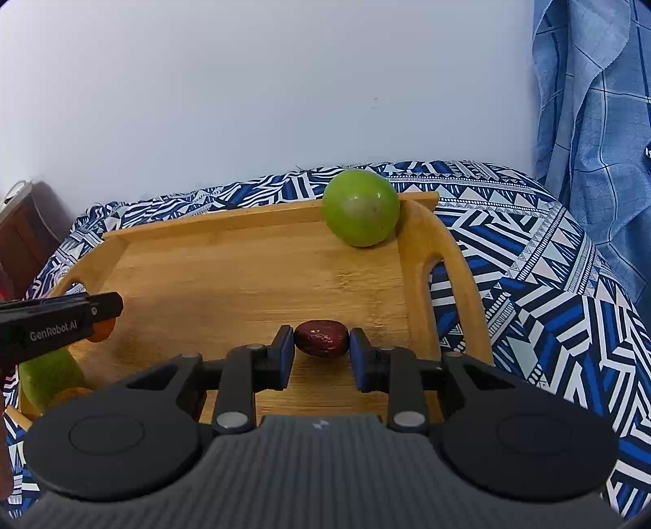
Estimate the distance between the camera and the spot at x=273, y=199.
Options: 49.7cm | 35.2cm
35.2cm
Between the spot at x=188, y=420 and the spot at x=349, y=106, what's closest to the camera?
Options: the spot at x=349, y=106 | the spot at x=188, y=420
the spot at x=188, y=420
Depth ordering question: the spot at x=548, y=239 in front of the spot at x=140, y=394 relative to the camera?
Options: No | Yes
No
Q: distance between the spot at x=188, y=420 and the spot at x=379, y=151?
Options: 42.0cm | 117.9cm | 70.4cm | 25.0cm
42.0cm
